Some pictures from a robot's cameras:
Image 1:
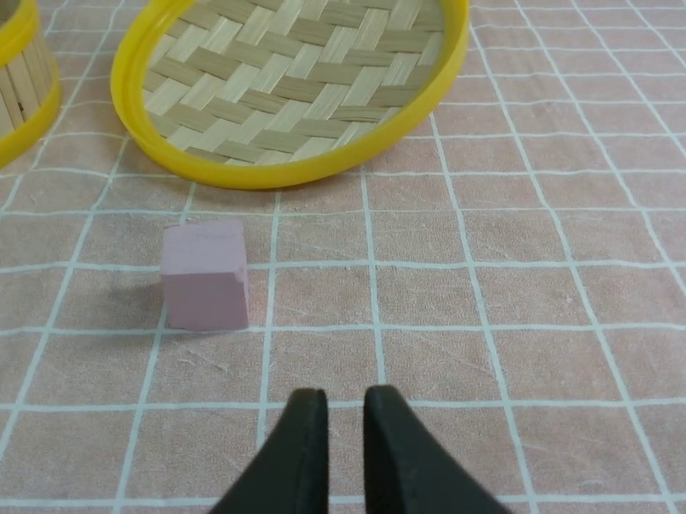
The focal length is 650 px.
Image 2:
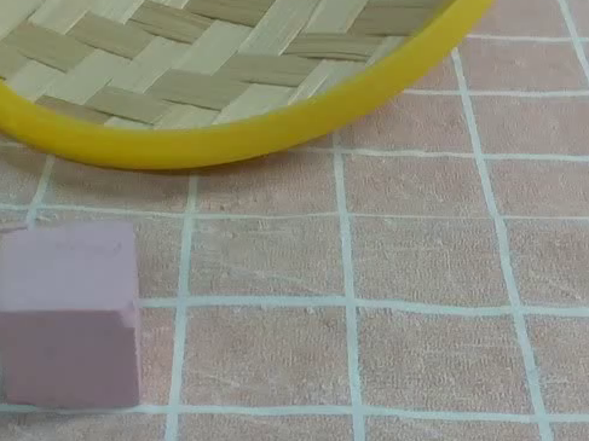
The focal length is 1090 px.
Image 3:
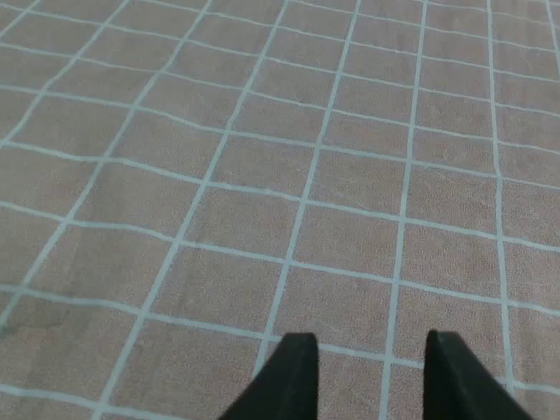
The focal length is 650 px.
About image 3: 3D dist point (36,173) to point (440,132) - 205mm
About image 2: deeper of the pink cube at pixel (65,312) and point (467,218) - point (467,218)
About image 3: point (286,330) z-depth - 255mm
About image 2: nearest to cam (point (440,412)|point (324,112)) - point (440,412)
